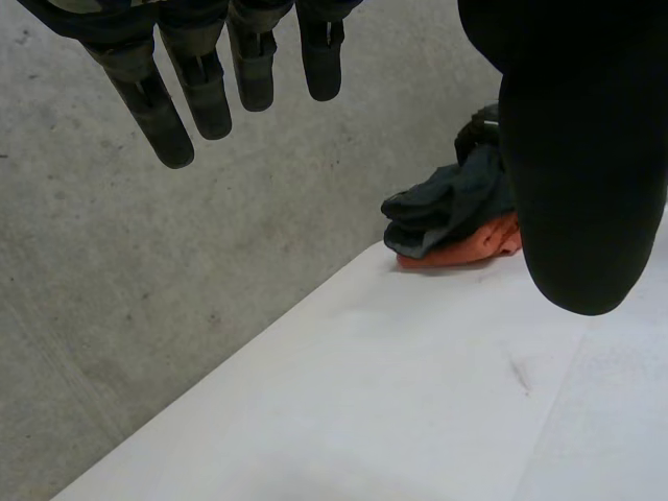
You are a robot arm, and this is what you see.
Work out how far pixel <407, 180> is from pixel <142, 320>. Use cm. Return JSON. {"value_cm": 74.6}
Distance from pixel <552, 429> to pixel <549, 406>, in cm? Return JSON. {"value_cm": 2.3}
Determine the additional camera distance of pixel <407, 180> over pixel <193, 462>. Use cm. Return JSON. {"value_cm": 64.6}
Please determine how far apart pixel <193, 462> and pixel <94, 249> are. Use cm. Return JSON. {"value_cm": 34.4}
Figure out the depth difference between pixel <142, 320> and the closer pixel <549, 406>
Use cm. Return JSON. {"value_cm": 32.2}
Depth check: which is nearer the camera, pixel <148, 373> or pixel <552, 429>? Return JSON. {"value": "pixel <552, 429>"}
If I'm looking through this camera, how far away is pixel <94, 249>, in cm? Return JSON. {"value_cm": 60.4}
